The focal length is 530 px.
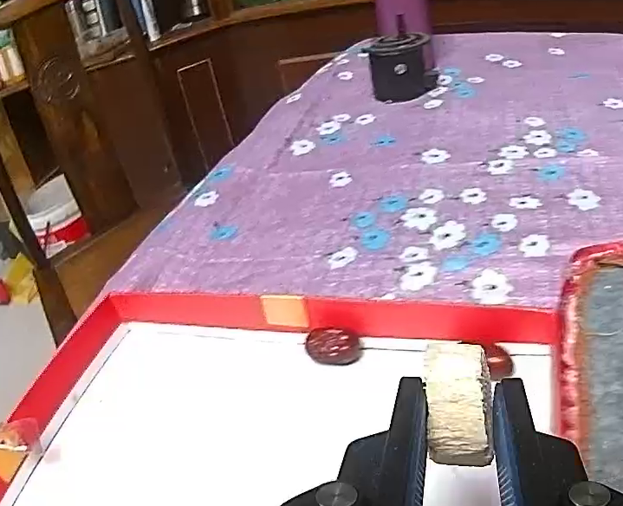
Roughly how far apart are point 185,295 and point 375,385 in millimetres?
123

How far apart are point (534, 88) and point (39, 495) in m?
0.550

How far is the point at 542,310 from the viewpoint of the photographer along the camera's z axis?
0.222m

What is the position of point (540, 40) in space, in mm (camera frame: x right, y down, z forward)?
(292, -292, 630)

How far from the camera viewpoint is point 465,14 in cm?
122.3

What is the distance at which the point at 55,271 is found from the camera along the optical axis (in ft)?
3.266

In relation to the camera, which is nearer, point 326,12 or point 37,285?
point 37,285

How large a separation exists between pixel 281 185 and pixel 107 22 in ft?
5.146

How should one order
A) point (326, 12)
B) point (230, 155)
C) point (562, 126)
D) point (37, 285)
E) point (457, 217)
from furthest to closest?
1. point (326, 12)
2. point (37, 285)
3. point (230, 155)
4. point (562, 126)
5. point (457, 217)

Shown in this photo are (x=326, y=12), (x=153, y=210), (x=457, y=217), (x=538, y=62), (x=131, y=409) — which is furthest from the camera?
(x=326, y=12)

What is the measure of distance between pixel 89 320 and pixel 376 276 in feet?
0.584

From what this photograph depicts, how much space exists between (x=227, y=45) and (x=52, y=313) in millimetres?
934

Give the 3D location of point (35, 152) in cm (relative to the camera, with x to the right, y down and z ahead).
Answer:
(-115.5, -39.9, 195.7)

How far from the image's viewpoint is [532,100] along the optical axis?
1.577ft

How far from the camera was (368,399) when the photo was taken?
0.789ft

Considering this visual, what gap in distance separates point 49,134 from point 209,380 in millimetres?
908

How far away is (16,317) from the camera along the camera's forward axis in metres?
1.868

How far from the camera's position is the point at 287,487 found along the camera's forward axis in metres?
0.210

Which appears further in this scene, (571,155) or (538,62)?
(538,62)

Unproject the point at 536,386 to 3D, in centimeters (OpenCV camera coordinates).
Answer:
(9.9, 6.1, 21.9)

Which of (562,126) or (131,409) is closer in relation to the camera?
(131,409)

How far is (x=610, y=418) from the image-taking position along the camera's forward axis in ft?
0.619

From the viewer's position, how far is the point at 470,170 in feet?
1.291
